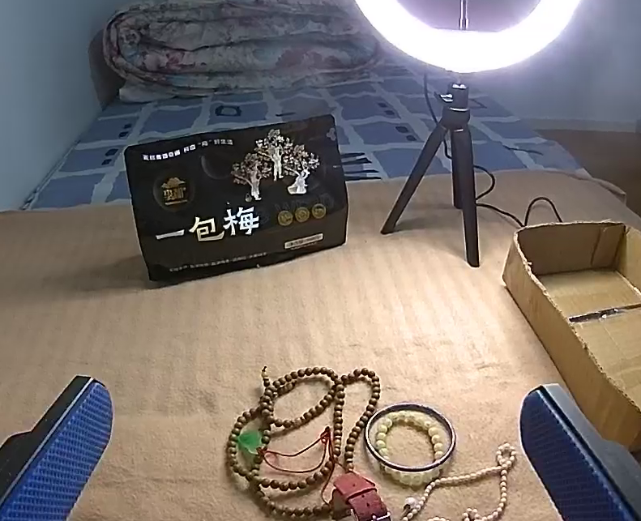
How much further from the lens than point (425,473) is point (617,64)?
1. 36.7 cm
2. 73.4 cm
3. 147.0 cm
Answer: 3
What's the 3D distance point (138,166) to point (632,205)?
1. 150.7 cm
2. 101.6 cm
Answer: 1
how far is it point (617,64) to point (301,313)
1. 141.2 cm
2. 306.1 cm
3. 207.9 cm
Answer: 3
Judging from the image, how far is point (425,473) from point (241,437)?
1. 14.2 cm
2. 3.7 cm
3. 7.2 cm
4. 1.9 cm
Answer: 1
Report the depth value at point (632,205).
1. 331.1 cm
2. 139.2 cm
3. 214.7 cm
4. 510.6 cm
Answer: 2
Need the camera-distance difference: point (386,83) minus point (138,166).
1. 148.7 cm
2. 81.3 cm
3. 497.1 cm
4. 271.8 cm
Answer: 2
Point (301,313) or point (241,437): which one is nearer the camera?
1. point (301,313)
2. point (241,437)
Answer: 2
